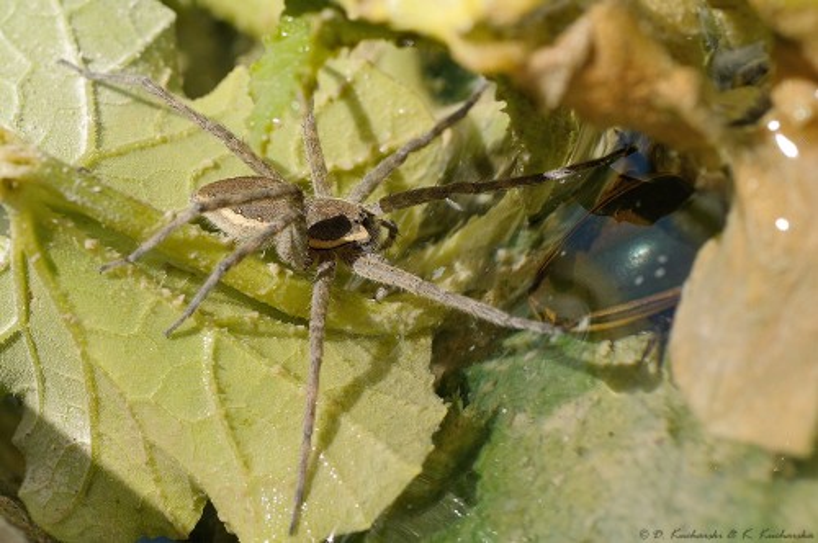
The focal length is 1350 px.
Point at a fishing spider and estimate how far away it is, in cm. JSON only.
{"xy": [319, 228], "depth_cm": 11.1}
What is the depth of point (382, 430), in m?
0.102
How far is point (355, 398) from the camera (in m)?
0.104
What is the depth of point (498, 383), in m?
0.104
